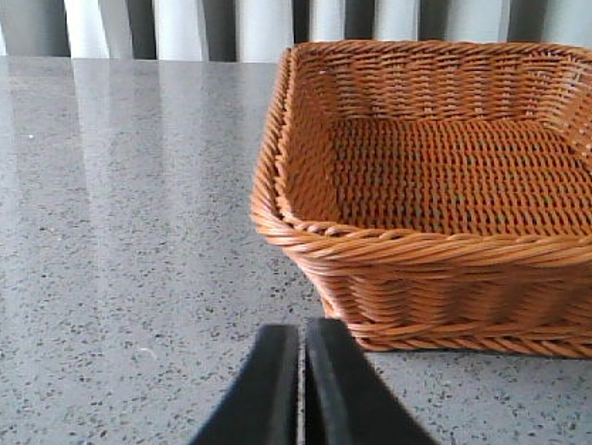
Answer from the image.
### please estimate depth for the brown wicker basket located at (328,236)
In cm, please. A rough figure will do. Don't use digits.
Twenty-seven centimetres

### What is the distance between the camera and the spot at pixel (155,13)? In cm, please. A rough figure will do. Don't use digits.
Seventy-six centimetres

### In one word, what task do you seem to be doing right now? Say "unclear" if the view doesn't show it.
Unclear

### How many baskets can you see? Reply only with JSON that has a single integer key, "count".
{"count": 1}

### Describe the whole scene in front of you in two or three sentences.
An orange-brown woven basket sits on the right side of a grey speckled surface, and the part of its inside in view looks empty. The rest of the surface is clear, with pale vertical panels or folds behind it. The dark, blurry tips of my gripper show at the bottom of the view.

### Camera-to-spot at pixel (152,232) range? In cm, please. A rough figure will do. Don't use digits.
Forty-one centimetres

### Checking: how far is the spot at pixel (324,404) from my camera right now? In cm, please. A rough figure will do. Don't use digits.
Nine centimetres

